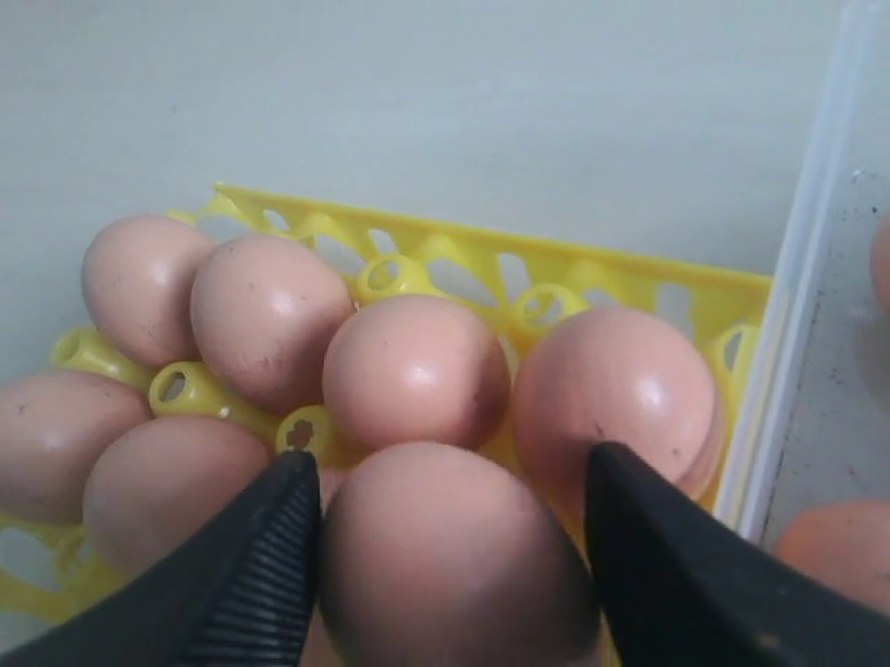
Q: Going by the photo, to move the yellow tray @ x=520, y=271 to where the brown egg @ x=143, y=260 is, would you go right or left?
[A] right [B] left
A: [B]
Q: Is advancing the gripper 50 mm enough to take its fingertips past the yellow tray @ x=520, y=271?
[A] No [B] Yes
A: [A]
